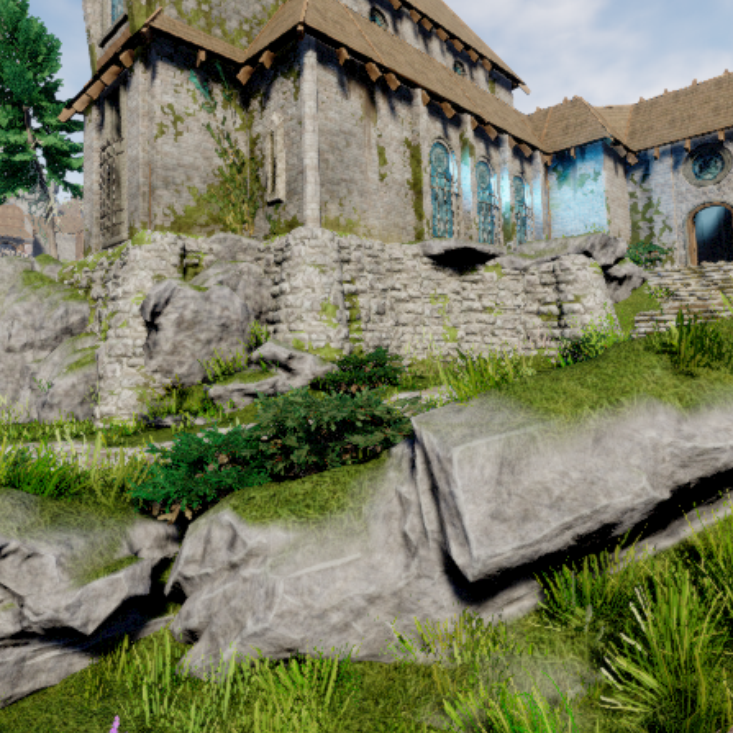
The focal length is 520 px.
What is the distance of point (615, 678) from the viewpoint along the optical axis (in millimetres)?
4907

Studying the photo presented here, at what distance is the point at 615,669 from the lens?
471 cm

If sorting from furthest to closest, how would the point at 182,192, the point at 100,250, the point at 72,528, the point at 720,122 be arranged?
the point at 720,122 > the point at 100,250 > the point at 182,192 > the point at 72,528

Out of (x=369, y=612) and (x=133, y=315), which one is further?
(x=133, y=315)

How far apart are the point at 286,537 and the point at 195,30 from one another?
52.5 ft

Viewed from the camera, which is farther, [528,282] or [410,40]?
[410,40]

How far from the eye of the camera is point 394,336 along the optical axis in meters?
15.9

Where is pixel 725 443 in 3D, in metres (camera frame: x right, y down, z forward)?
(3.48, 0.72, 5.05)

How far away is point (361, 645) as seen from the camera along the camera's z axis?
5575 mm

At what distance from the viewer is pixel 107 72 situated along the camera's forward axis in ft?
51.6

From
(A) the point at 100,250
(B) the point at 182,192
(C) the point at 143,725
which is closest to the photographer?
(C) the point at 143,725

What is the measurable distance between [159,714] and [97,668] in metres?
0.91

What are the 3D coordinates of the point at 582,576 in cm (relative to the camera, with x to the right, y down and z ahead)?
(211, 200, 526)

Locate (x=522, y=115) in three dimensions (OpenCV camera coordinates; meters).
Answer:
(8.32, -13.41, 26.35)

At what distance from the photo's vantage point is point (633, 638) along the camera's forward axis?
509cm

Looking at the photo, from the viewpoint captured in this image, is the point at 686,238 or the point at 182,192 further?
the point at 686,238

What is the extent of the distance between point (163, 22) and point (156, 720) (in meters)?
16.4

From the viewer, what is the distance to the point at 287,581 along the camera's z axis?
5.49 meters

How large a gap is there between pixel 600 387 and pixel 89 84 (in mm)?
18947

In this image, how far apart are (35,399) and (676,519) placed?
15.2 metres

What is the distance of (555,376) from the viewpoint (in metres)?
6.16

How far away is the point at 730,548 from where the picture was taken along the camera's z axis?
5.10 m

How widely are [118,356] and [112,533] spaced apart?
818cm
